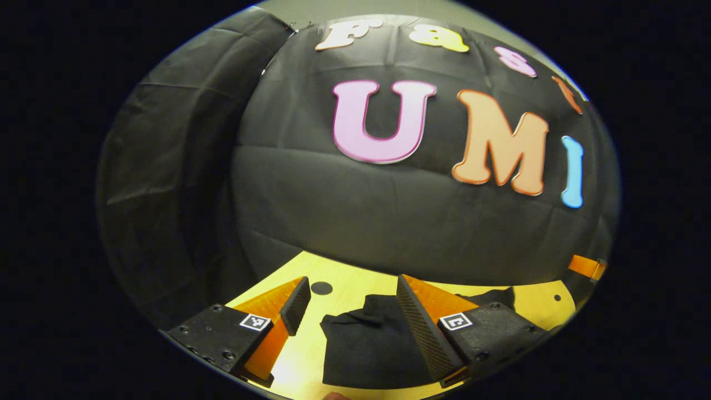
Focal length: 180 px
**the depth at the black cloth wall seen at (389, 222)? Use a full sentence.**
The estimated depth of the black cloth wall seen at (389, 222) from the camera is 18.0 in.

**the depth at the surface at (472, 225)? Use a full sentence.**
The estimated depth of the surface at (472, 225) from the camera is 16.0 in.

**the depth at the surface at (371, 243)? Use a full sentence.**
The estimated depth of the surface at (371, 243) from the camera is 18.9 in.

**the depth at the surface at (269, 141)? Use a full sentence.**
The estimated depth of the surface at (269, 141) from the camera is 20.5 in.

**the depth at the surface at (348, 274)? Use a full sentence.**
The estimated depth of the surface at (348, 274) from the camera is 16.5 in.

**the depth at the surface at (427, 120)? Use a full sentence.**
The estimated depth of the surface at (427, 120) from the camera is 15.1 in.

